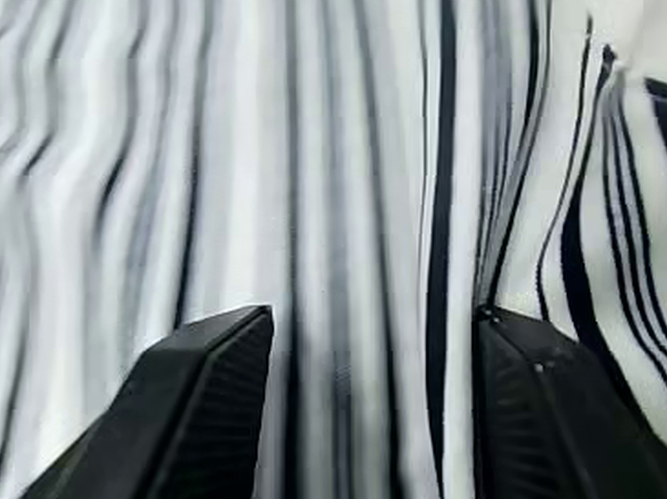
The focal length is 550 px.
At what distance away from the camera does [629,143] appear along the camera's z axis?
0.316 ft

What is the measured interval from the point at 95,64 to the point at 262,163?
0.189 ft

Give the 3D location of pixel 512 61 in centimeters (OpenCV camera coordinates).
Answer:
(3.7, -3.9, 11.5)

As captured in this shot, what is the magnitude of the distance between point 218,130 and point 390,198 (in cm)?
4.7

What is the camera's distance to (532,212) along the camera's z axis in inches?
3.92

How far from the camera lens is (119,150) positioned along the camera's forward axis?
0.458ft

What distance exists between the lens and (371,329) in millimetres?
104

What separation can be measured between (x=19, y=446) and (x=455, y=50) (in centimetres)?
12.2

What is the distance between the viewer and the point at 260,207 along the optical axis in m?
0.125

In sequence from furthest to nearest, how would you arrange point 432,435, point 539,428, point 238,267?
point 238,267
point 432,435
point 539,428

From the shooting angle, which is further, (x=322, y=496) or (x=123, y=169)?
(x=123, y=169)

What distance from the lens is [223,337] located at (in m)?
0.079

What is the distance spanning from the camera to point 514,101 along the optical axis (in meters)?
0.110

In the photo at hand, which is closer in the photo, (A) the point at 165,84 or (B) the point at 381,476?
(B) the point at 381,476

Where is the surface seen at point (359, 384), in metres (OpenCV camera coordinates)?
(0.005, 0.025, 0.100)

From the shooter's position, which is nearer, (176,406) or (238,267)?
(176,406)

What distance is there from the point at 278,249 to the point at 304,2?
0.064 metres

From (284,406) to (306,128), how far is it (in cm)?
6.3

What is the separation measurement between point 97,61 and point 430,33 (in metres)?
0.086

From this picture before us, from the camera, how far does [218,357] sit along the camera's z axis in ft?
0.244

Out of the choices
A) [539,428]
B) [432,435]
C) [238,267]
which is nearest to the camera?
[539,428]

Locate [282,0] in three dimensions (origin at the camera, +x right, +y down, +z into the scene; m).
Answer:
(-0.012, -0.061, 0.143)

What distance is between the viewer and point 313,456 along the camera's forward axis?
94 mm
